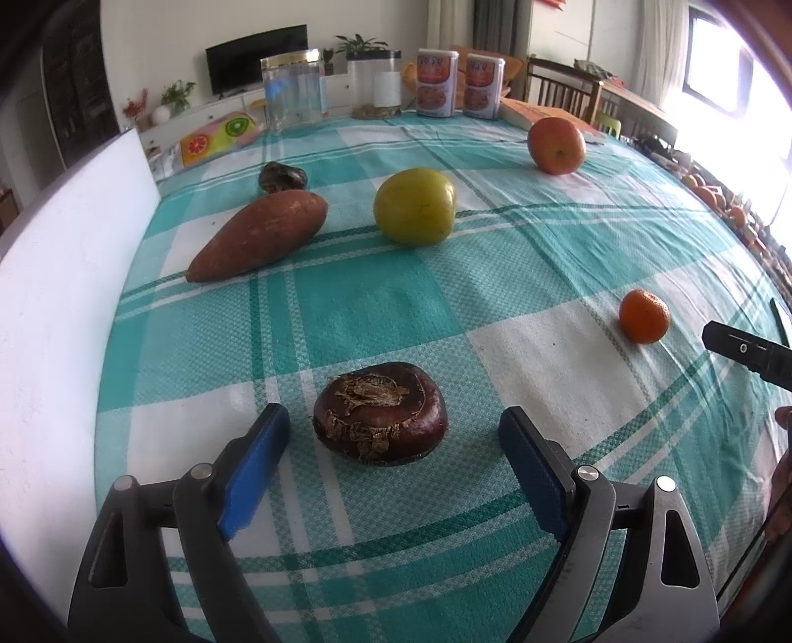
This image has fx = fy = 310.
Scanning this photo from bottom to top, which of the dark brown round fruit seen at (383, 414) or the sweet potato do you reach last?

the sweet potato

If a depth map placed the red apple at the distance where the orange fruit seen at (644, 318) really is, would the mapped distance for the red apple be too high or too low?

too low

Once the picture is given a quarter turn to the left, is the red apple positioned higher or lower than the sweet potato?

higher

If you removed whichever of the red apple or the dark brown round fruit seen at (383, 414) is further left in the image, which would remain?

the red apple

Scanning the photo from top to bottom, do you reach the orange fruit seen at (644, 318) after the red apple?

yes

Which edge of the photo, left or right, is the orange fruit seen at (644, 318) farther from?

left

